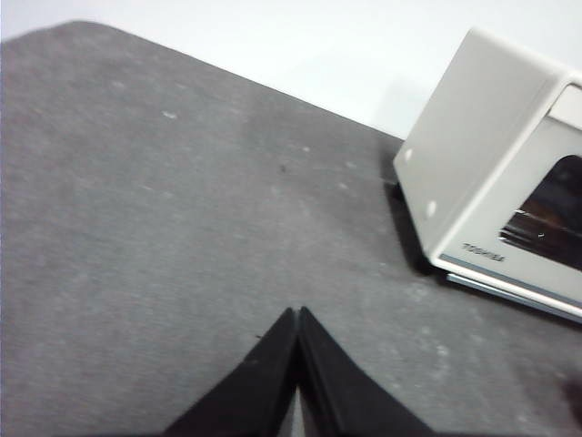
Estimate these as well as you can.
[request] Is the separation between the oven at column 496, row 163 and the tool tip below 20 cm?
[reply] nope
